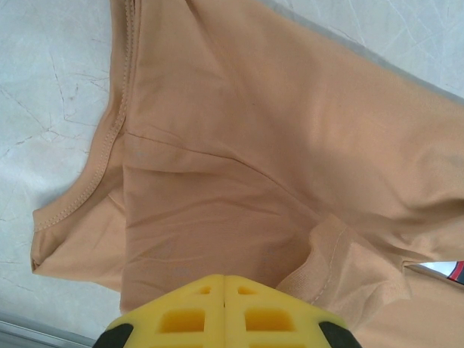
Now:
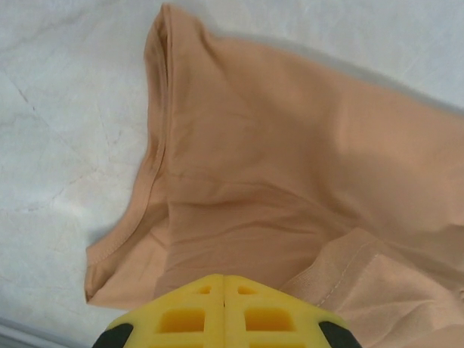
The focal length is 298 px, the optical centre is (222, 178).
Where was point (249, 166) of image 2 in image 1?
[221, 131]
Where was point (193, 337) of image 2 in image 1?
on the gripper
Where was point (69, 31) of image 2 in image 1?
out of view
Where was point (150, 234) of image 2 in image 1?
[108, 198]
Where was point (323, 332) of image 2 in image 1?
on the gripper
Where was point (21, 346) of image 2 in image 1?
out of view
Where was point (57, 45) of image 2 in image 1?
out of view
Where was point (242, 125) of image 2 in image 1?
[216, 84]
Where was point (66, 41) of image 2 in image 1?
out of view
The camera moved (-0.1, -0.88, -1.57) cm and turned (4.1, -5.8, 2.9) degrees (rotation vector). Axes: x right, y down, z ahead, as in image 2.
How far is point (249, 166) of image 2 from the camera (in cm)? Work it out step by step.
In image 1: (221, 131)
Lens distortion: small
Without the rotation = (221, 131) rotated by (-4.1, 5.8, -2.9) degrees = (249, 152)
Parallax in y = 152 - 166 = -14 px
Pixels from centre = 152 - 178 = -26 px
Depth = (focal length * move down - pixels from centre * move ahead) / parallax = (298 * (-0.88) - (-26) * (-1.57)) / (-14) = (-262.24 - 40.82) / (-14) = -303.06 / (-14) = 21.6 cm
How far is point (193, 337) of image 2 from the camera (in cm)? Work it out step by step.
In image 1: it moves with the camera, so can't triangulate
Estimated depth ≈ 5.9 cm
